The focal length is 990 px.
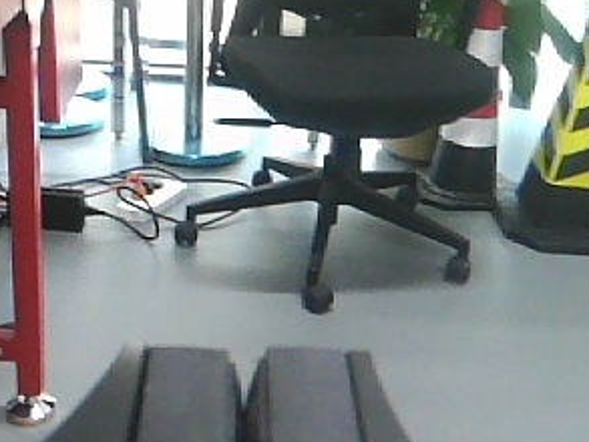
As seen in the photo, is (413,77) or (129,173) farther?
(129,173)

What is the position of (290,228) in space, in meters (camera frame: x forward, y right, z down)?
(2.340, -0.010, 0.016)

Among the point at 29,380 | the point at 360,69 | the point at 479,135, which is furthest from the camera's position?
the point at 479,135

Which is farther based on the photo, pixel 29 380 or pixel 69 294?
pixel 69 294

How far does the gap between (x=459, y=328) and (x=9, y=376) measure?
2.799ft

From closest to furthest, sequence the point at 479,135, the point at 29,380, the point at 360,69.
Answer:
the point at 29,380, the point at 360,69, the point at 479,135

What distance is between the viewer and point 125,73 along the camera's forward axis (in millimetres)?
2849

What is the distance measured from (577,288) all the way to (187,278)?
818 millimetres

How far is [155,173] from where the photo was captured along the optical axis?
8.486ft

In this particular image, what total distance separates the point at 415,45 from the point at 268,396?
6.971 feet

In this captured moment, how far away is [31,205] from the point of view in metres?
1.464

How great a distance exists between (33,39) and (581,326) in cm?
120.4

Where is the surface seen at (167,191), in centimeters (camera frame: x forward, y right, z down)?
(245.4, -31.6, -7.4)

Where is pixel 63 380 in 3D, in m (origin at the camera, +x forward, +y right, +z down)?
(1.697, -0.400, 0.277)

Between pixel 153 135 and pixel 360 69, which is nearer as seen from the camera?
pixel 360 69

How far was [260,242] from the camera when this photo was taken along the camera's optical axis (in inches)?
88.95

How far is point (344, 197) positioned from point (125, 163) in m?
0.747

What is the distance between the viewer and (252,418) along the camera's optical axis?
0.101 metres

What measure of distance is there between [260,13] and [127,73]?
757 mm

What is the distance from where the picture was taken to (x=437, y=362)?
1826 millimetres

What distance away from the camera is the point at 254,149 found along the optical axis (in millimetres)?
2723

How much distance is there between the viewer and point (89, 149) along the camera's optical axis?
107.78 inches

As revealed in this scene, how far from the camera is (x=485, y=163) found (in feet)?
8.206
